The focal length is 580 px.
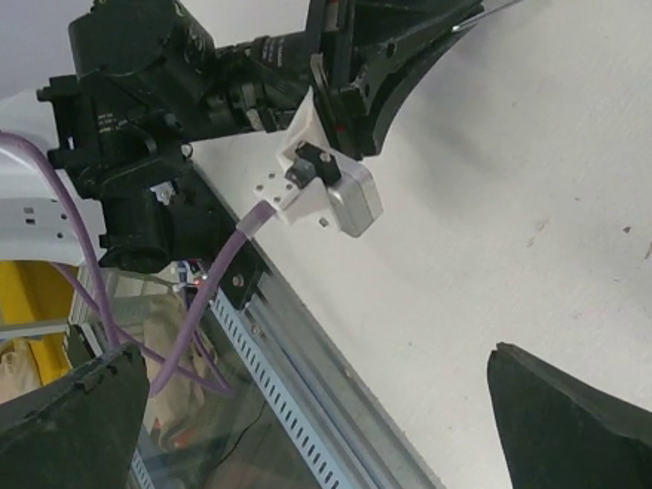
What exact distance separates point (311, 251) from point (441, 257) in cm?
15.0

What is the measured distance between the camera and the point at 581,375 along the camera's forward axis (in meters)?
0.352

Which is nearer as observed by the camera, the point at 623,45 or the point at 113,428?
the point at 113,428

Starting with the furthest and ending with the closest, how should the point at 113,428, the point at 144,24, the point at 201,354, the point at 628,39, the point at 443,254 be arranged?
the point at 201,354
the point at 443,254
the point at 628,39
the point at 144,24
the point at 113,428

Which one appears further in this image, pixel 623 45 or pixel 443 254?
pixel 443 254

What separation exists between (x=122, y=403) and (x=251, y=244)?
494 millimetres

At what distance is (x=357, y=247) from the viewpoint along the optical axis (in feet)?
1.634

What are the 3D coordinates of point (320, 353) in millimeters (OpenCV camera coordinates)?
(-6, 102, 540)

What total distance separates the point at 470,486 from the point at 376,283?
0.173 metres

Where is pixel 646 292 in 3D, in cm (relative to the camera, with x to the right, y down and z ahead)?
(18.2, 2.7, 32.4)

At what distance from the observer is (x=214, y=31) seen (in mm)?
660

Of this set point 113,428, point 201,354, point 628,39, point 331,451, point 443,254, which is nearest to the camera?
point 113,428

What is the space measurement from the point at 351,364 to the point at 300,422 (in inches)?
4.01

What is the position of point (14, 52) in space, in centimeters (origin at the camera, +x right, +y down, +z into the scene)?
(-39.0, -23.9, 73.6)

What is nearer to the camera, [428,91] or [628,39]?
[628,39]

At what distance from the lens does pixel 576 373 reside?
0.354 m

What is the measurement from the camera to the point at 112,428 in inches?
4.75

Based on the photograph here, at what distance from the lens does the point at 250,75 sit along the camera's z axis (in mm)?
358

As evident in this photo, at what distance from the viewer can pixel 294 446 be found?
1.965 feet

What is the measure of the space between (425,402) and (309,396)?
145 mm

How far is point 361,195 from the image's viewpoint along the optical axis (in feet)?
1.030

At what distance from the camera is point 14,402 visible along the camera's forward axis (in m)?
0.098

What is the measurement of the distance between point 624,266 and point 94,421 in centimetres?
31.3
